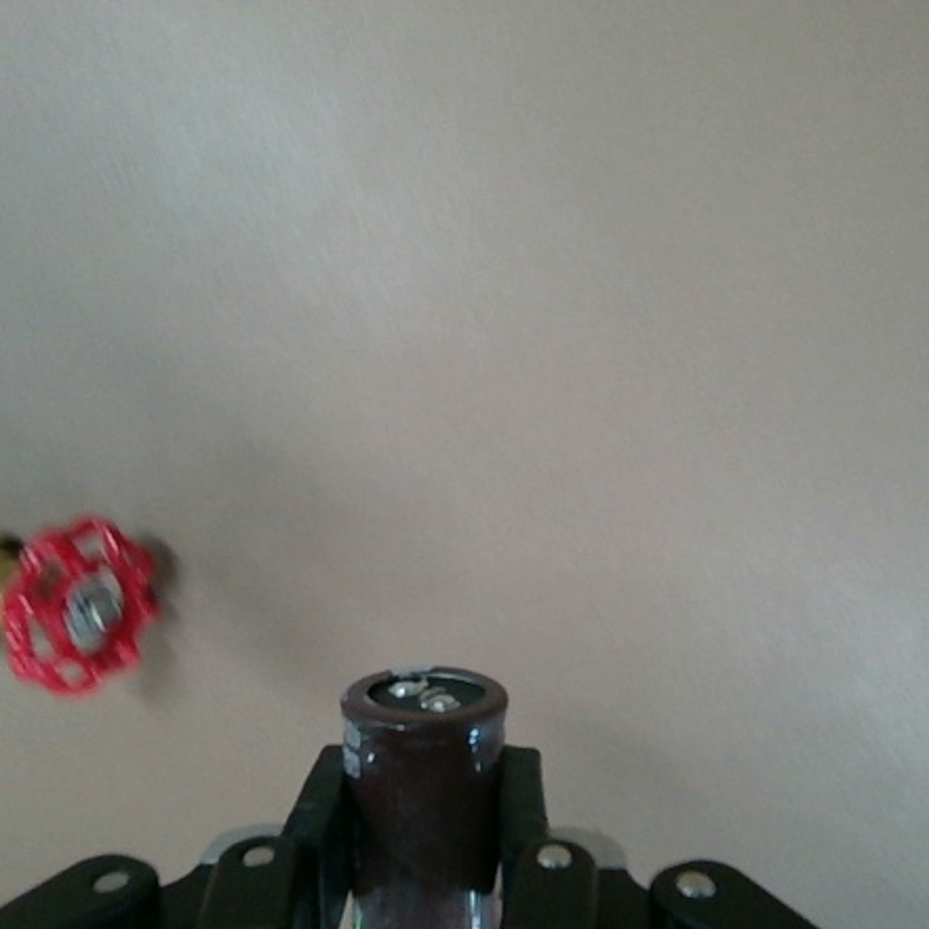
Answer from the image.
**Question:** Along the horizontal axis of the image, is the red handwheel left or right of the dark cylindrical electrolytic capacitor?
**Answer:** left

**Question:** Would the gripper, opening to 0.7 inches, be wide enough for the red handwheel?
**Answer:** No

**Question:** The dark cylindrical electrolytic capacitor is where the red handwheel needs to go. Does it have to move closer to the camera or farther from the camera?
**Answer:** closer

